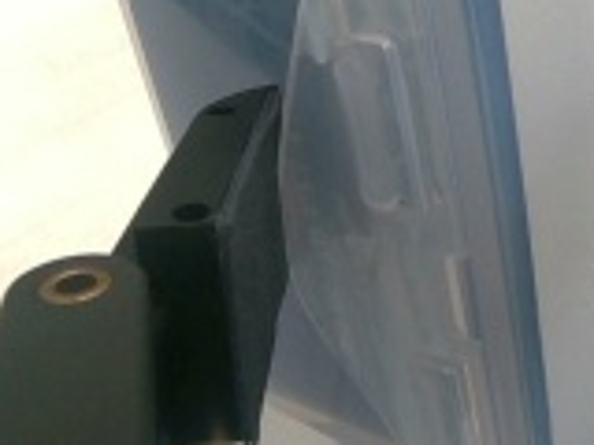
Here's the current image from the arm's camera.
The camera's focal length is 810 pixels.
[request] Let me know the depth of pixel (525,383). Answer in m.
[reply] 0.119 metres.
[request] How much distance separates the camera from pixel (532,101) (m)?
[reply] 0.117 metres.
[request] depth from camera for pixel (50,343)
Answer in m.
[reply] 0.070 metres.
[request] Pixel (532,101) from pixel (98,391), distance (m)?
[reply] 0.080 metres.
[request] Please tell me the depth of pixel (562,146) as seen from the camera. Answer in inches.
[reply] 5.0 inches.
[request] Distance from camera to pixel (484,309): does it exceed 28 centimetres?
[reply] No.
